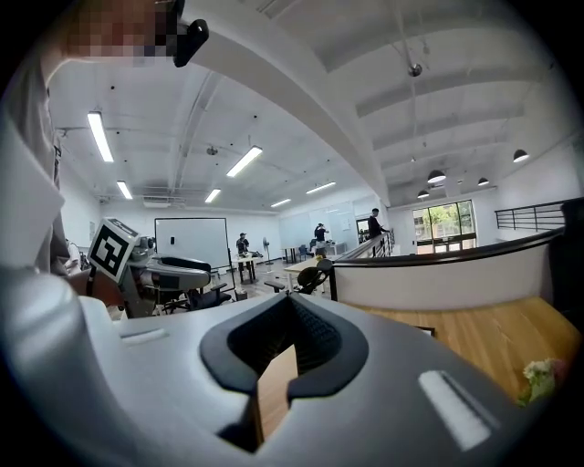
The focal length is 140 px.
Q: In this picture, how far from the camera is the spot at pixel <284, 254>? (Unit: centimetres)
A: 654.7 centimetres
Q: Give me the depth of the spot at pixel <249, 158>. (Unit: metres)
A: 2.477 metres
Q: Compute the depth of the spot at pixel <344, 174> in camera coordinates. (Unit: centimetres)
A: 539.9 centimetres
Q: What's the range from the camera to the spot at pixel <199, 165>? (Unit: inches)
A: 139.6 inches
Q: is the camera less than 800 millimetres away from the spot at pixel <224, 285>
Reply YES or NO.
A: NO
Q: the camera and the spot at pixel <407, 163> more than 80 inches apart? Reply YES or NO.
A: YES
